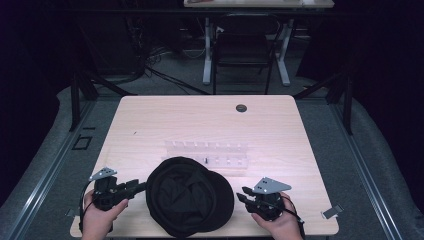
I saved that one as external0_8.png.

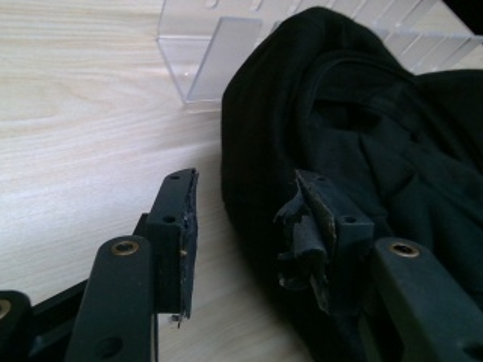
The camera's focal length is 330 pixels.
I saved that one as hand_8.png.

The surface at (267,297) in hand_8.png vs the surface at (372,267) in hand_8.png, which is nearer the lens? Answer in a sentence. The surface at (372,267) in hand_8.png is nearer.
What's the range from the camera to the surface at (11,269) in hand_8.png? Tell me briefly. Roughly 13.2 cm.
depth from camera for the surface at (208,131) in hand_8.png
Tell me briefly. Roughly 21.6 cm from the viewpoint.
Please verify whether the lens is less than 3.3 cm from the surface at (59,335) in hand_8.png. nope
